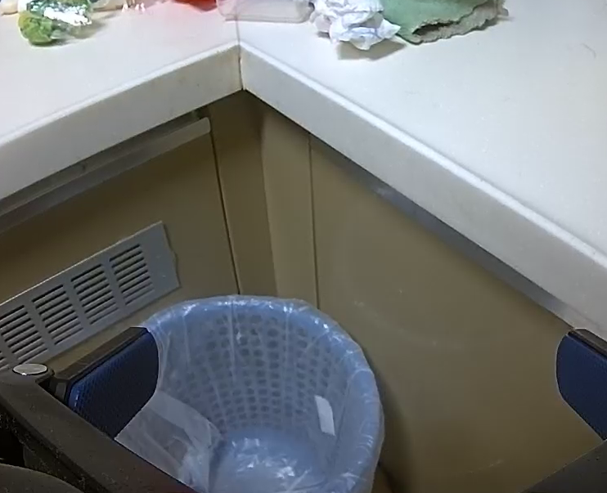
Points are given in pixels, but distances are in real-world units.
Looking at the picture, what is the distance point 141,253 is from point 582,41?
1.291 ft

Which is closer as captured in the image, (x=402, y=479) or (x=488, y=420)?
(x=488, y=420)

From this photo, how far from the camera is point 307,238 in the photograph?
530 mm

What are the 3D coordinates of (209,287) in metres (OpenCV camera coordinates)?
(-0.089, 0.039, 0.576)

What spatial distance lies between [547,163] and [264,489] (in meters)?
0.48

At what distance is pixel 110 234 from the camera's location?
0.47 meters

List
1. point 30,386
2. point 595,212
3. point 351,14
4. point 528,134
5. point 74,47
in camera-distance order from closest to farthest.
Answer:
point 30,386 < point 595,212 < point 528,134 < point 351,14 < point 74,47

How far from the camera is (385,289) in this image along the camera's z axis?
1.514ft

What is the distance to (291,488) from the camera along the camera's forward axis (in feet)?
2.07

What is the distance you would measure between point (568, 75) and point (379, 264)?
19.2 centimetres

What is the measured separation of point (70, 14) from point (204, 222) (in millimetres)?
210

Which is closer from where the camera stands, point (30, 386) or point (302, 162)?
point (30, 386)

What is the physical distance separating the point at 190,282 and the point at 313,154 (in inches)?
7.03

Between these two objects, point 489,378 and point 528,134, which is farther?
point 489,378

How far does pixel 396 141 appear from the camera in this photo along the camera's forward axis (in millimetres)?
334

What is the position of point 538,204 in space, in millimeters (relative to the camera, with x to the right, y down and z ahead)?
(114, -19, 284)

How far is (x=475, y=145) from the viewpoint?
32.2 cm

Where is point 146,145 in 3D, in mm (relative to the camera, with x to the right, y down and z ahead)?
(-118, -74, 445)

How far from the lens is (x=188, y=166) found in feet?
1.59

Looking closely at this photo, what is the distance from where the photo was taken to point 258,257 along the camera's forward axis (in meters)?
0.60

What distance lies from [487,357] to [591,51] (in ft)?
0.77

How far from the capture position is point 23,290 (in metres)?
0.45

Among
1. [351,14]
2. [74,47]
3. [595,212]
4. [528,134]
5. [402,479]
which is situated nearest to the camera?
[595,212]
